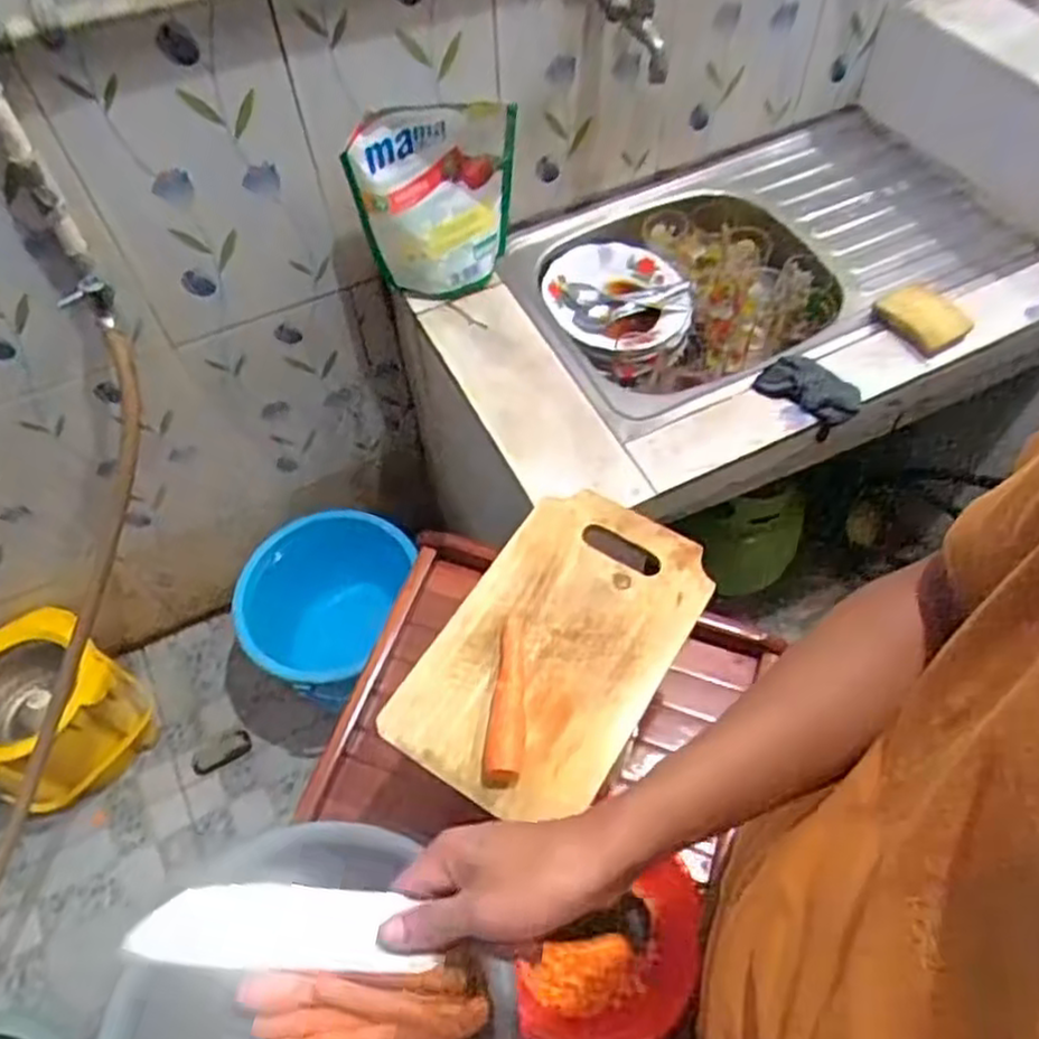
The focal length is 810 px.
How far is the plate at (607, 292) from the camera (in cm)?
116.1
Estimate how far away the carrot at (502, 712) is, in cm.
65.5
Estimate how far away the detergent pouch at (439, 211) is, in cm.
101.2
